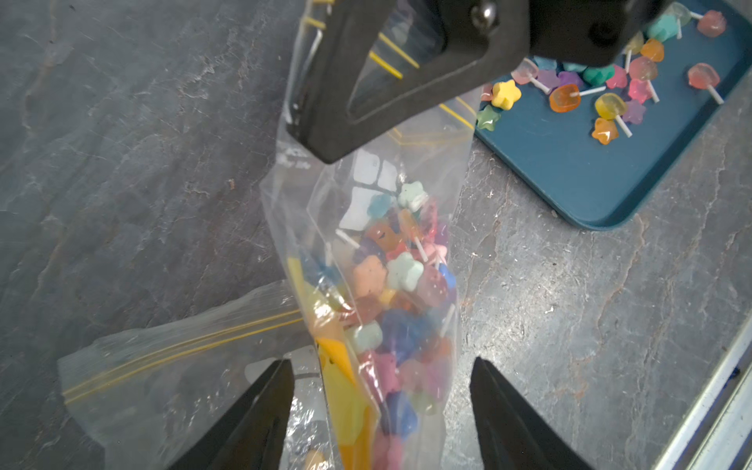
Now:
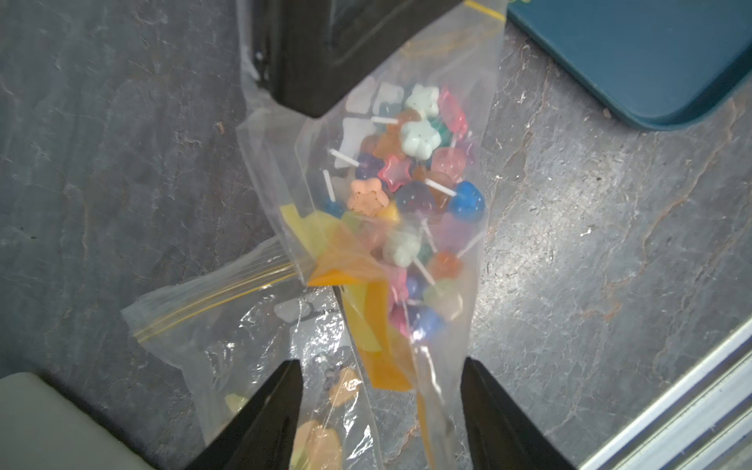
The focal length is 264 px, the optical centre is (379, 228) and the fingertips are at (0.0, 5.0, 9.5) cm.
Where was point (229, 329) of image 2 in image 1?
[198, 383]
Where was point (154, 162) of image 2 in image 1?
[154, 205]
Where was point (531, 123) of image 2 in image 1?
[498, 214]
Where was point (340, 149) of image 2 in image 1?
[344, 219]
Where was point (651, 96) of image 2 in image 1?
[584, 206]
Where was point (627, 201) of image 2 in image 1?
[579, 285]
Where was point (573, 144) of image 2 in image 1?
[531, 234]
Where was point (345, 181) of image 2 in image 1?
[346, 251]
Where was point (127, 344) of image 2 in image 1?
[41, 410]
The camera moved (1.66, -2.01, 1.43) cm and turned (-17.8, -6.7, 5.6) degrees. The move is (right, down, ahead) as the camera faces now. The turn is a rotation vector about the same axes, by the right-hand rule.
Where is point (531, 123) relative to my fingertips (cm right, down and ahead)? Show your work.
Same point in image 1: (498, 214)
Lens distortion: small, but non-square pixels can throw off triangulation
Depth by eye: about 17.8 cm
Right of the camera: about 10.2 cm
Down from the camera: about -6.6 cm
Offset = (right, down, depth) - fingertips = (10.2, -6.6, 17.8) - (0.0, 5.0, 9.5) = (10.2, -11.6, 8.3) cm
Would the fingertips close on that exact spot? no
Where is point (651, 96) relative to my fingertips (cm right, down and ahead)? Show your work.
Same point in image 1: (584, 206)
Lens distortion: small, but non-square pixels can throw off triangulation
Depth by eye: about 16.7 cm
Right of the camera: about 17.3 cm
Down from the camera: about -7.8 cm
Offset = (right, down, depth) - fingertips = (17.3, -7.8, 16.7) - (0.0, 5.0, 9.5) = (17.3, -12.8, 7.2) cm
Would the fingertips close on that exact spot? no
